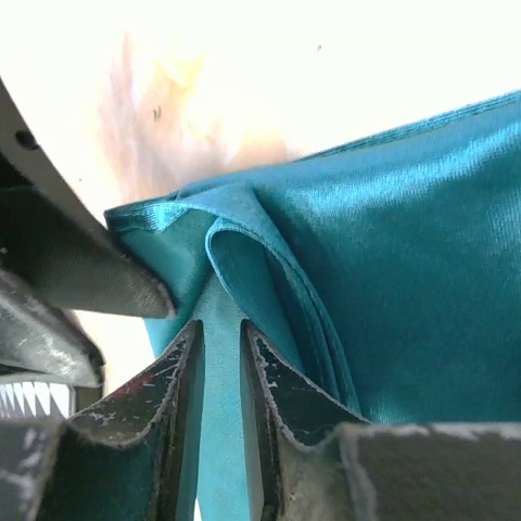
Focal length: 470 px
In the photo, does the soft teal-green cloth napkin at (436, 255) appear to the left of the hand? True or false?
False
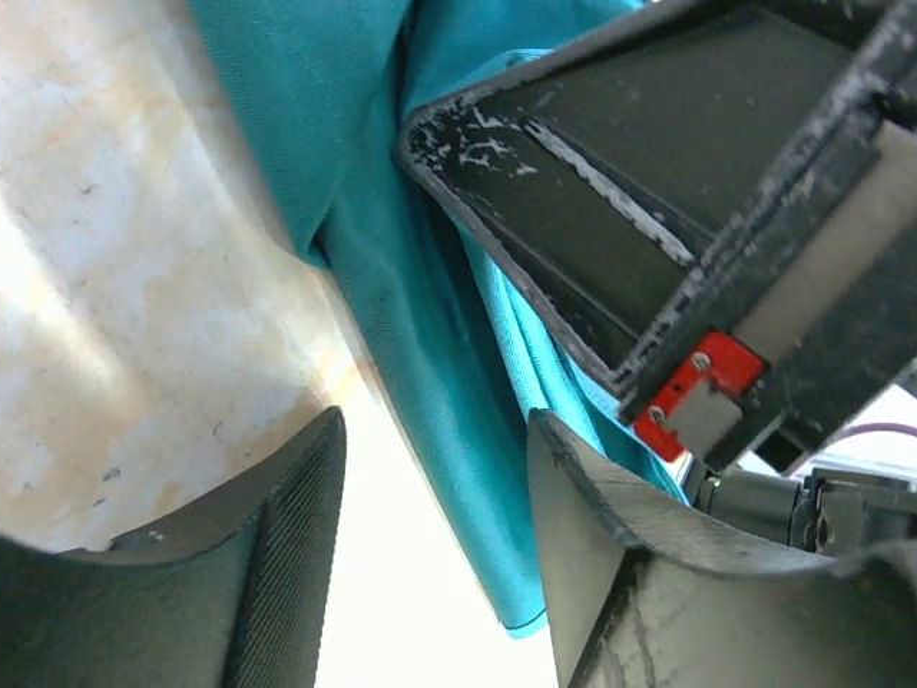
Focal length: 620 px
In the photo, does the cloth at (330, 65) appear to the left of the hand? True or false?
True
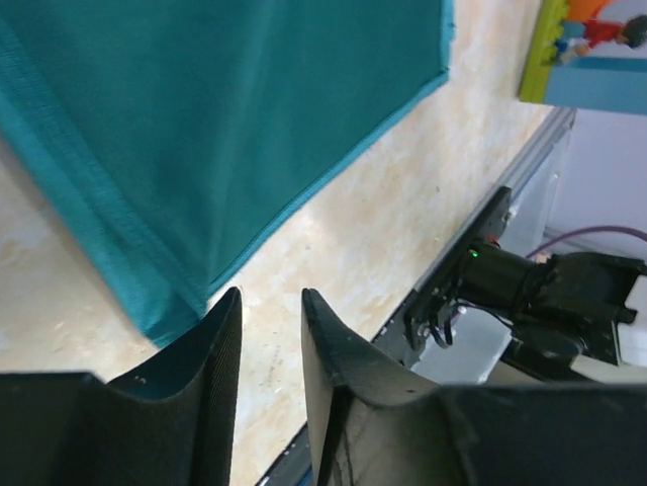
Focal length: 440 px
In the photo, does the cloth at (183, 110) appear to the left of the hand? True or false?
True
